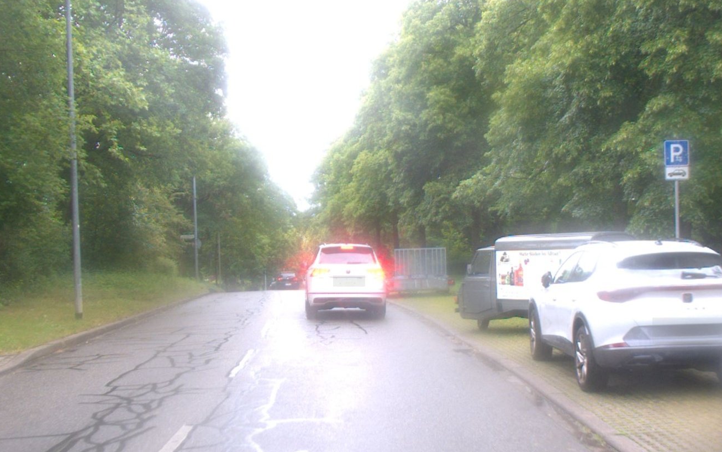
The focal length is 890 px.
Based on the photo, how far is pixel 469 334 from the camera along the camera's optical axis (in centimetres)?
1571

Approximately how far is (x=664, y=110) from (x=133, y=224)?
2524 centimetres

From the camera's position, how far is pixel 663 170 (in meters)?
16.1

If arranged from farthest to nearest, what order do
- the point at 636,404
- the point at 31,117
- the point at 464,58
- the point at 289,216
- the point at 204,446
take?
1. the point at 289,216
2. the point at 464,58
3. the point at 31,117
4. the point at 636,404
5. the point at 204,446

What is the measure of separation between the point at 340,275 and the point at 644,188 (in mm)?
6577

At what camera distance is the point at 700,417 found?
7.59m

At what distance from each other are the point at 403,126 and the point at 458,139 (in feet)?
8.57

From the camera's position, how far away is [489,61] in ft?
91.2

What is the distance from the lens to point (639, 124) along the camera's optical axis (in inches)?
660

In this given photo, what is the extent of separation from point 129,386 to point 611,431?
19.3 ft

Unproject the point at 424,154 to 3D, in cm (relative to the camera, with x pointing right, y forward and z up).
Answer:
(299, 4199, 320)

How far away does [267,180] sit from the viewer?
67.1 metres

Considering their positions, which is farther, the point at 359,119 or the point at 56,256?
the point at 359,119

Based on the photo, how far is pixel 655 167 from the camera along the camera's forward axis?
642 inches

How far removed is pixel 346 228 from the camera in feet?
183

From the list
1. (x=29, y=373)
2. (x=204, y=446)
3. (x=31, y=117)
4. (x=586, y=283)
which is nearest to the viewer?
(x=204, y=446)

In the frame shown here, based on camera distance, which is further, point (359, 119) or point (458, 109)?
point (359, 119)

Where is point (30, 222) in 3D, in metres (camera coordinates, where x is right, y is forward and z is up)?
(-7.63, 20.93, 0.07)

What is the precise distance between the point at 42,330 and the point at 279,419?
10467mm

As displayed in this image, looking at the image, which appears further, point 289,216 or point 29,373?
point 289,216

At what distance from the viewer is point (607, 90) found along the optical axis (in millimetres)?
17369

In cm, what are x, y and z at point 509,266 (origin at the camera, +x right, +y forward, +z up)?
(260, 1552, -67)

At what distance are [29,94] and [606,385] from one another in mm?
15571
